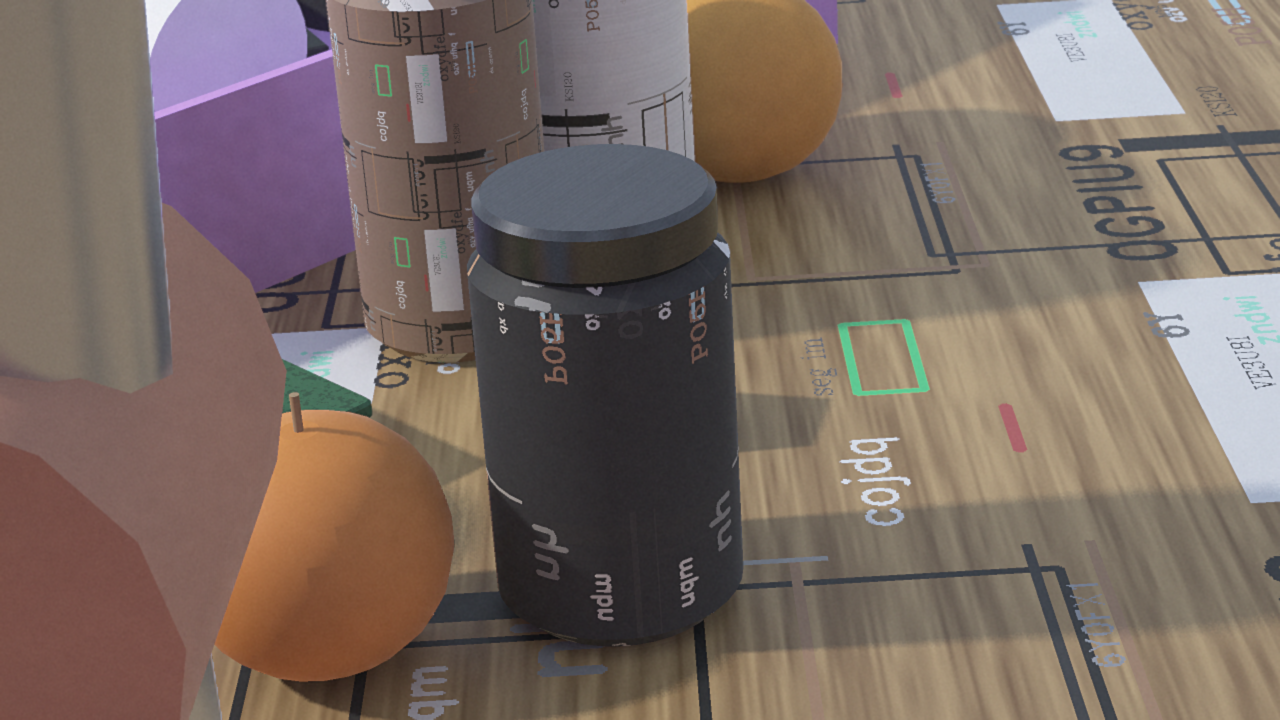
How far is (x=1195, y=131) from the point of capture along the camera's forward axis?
0.929 m

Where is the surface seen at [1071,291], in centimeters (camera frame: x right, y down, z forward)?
(14.7, -2.3, 80.3)

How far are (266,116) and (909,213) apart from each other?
237 mm

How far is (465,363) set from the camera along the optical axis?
0.779 metres

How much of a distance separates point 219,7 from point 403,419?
0.700 feet

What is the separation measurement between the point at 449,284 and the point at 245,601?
0.202 metres

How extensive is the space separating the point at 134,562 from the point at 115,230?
0.057 meters

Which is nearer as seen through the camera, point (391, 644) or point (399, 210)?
point (391, 644)

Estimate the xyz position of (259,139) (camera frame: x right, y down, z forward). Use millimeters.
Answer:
(-133, -77, 823)

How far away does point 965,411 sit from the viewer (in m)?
0.729

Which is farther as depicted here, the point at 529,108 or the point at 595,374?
the point at 529,108

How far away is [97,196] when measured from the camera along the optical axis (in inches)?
15.69

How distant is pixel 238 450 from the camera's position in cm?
45.0

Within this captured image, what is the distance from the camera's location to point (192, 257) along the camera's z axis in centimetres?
47.0

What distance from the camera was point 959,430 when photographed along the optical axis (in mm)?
719

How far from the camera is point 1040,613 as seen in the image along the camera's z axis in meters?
0.625

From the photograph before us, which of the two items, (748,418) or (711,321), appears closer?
(711,321)
